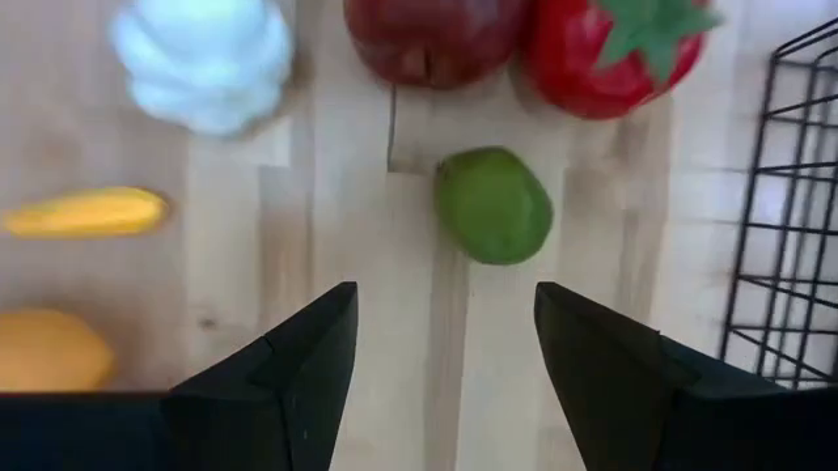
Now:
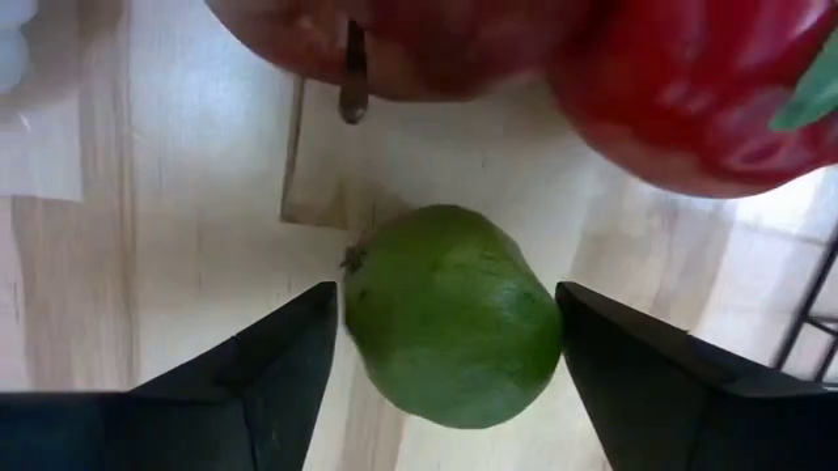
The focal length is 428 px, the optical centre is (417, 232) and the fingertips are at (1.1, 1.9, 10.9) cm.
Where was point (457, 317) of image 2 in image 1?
[489, 188]
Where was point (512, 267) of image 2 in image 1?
[516, 167]
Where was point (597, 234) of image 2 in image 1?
[575, 172]
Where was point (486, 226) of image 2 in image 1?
[501, 153]
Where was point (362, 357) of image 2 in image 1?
[441, 225]
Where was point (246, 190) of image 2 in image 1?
[368, 157]
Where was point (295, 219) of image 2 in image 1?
[395, 170]
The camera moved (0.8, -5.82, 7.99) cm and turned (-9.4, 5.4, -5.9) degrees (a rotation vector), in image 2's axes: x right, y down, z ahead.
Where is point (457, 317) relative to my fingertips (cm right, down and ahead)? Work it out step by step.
Match in image 1: (489, 188)
Lens distortion: small
Corrected for the turn = (489, 188) rotated by (9.4, -5.4, 5.9) degrees = (457, 122)
Shift in y = 122 - 317 = -195 px
Pixels from centre = 122 - 232 = -110 px
Depth = (focal length * move down - pixels from centre * move ahead) / shift = (428 * (-5.82) - (-110) * 7.99) / (-195) = (-2490.96 - (-878.9)) / (-195) = -1612.06 / (-195) = 8.3 cm
Right of the camera = (x - centre x) * depth / focal length = (457 - 417) * 8.3 / 428 = 0.8 cm
Down from the camera = (y - centre y) * depth / focal length = (317 - 232) * 8.3 / 428 = 1.6 cm
Offset = (right, down, depth) - fingertips = (0.8, 1.6, 8.3) - (1.1, 1.9, 10.9) = (-0.3, -0.3, -2.6) cm
Between the fingers? maybe
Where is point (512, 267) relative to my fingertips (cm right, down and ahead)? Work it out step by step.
Match in image 1: (516, 167)
Lens distortion: small
Corrected for the turn = (516, 167) rotated by (9.4, -5.4, 5.9) degrees = (487, 103)
Shift in y = 103 - 267 = -164 px
Pixels from centre = 103 - 232 = -129 px
Depth = (focal length * move down - pixels from centre * move ahead) / shift = (428 * (-5.82) - (-129) * 7.99) / (-164) = (-2490.96 - (-1030.71)) / (-164) = -1460.25 / (-164) = 8.9 cm
Right of the camera = (x - centre x) * depth / focal length = (512 - 417) * 8.9 / 428 = 2.0 cm
Down from the camera = (y - centre y) * depth / focal length = (267 - 232) * 8.9 / 428 = 0.7 cm
Offset = (right, down, depth) - fingertips = (2.0, 0.7, 8.9) - (1.1, 1.9, 10.9) = (0.9, -1.2, -2.0) cm
Between the fingers? maybe
